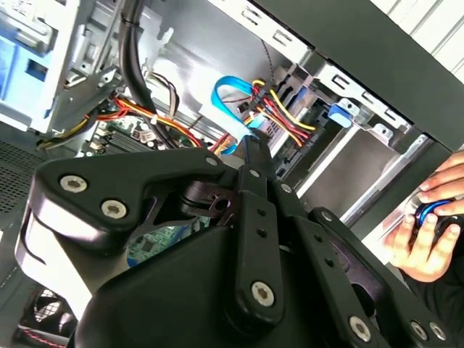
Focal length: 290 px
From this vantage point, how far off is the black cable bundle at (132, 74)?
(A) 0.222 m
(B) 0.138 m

A

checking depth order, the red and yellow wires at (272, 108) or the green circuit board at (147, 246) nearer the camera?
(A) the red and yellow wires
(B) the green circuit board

A

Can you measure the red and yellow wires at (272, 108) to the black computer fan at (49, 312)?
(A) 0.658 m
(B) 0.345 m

B

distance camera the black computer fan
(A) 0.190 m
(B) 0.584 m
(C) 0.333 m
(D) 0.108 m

C

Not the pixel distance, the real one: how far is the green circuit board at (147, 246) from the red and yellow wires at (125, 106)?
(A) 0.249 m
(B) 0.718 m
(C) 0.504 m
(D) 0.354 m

A

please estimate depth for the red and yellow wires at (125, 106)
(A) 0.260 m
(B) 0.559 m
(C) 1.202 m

A

